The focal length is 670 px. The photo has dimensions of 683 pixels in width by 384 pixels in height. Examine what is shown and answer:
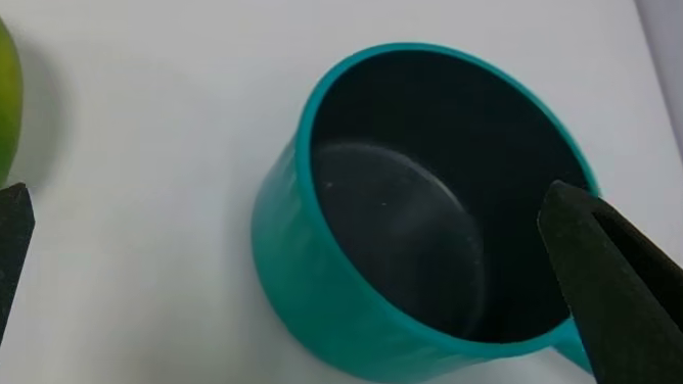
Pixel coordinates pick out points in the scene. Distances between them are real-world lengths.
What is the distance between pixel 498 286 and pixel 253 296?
0.338ft

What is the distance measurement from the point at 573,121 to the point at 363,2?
12.5cm

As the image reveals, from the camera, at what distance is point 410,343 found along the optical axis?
202mm

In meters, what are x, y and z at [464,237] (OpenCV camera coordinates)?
(0.052, 0.020, 0.299)

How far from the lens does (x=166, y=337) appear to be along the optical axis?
22.5 cm

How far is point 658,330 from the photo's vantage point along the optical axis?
90mm

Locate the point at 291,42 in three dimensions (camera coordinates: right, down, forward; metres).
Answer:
(-0.024, -0.069, 0.314)

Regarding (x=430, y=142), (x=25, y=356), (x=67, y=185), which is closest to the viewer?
(x=25, y=356)

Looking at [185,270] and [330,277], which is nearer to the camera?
[330,277]

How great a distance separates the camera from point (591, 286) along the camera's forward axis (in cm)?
10.8

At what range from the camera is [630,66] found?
409 millimetres

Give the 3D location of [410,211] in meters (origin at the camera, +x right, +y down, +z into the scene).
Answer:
(0.028, 0.009, 0.294)

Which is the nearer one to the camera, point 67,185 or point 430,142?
point 67,185

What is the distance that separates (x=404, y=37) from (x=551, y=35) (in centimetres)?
9.7

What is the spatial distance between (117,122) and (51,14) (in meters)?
0.057

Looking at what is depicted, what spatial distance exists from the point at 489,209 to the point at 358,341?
0.103m

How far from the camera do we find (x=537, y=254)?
27.1 cm

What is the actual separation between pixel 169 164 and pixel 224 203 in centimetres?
2.7

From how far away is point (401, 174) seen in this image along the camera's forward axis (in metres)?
0.301

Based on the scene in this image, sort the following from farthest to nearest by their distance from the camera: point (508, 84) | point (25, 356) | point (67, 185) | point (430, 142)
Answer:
point (430, 142)
point (508, 84)
point (67, 185)
point (25, 356)

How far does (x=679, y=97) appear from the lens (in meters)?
0.397

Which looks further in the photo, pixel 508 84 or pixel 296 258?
pixel 508 84

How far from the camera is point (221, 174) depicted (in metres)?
0.265
